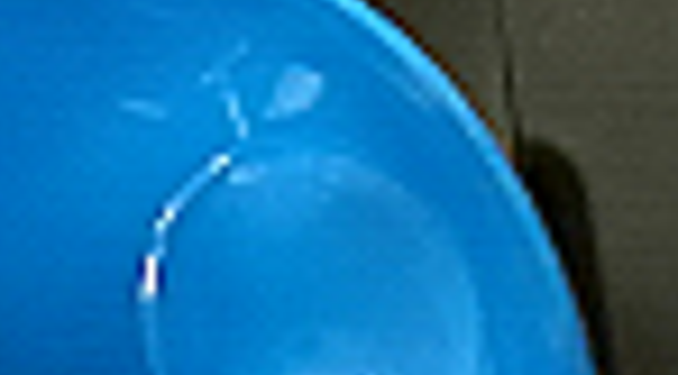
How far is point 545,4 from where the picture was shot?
1.555 feet

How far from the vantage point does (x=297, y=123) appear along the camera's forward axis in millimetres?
177

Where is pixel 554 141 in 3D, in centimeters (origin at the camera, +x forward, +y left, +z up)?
(45.5, -12.1, 2.6)

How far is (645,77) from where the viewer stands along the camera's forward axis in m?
0.430

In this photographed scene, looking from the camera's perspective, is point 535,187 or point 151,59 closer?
point 151,59

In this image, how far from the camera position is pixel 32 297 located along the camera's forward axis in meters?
0.193

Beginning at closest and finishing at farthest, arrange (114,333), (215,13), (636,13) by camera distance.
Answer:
(215,13) → (114,333) → (636,13)

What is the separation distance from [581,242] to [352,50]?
322 millimetres

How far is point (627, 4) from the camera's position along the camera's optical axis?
44.4 centimetres

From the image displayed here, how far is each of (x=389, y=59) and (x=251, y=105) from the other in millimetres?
48

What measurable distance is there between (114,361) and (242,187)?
0.050 meters

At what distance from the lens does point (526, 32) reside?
1.567 ft

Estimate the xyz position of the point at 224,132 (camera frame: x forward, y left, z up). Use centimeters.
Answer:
(18.7, 2.5, 1.2)

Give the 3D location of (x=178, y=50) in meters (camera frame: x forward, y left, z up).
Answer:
(0.169, 0.031, 0.028)

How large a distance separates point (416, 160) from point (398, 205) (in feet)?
0.051

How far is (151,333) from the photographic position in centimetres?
20.3

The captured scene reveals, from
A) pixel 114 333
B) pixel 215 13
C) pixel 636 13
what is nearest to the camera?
pixel 215 13

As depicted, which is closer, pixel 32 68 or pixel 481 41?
pixel 32 68

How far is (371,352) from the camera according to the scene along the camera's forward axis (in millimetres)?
177

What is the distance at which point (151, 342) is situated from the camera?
203 mm

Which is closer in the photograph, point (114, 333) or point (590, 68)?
point (114, 333)

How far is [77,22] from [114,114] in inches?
0.98

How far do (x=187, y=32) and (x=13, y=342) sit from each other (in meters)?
0.081
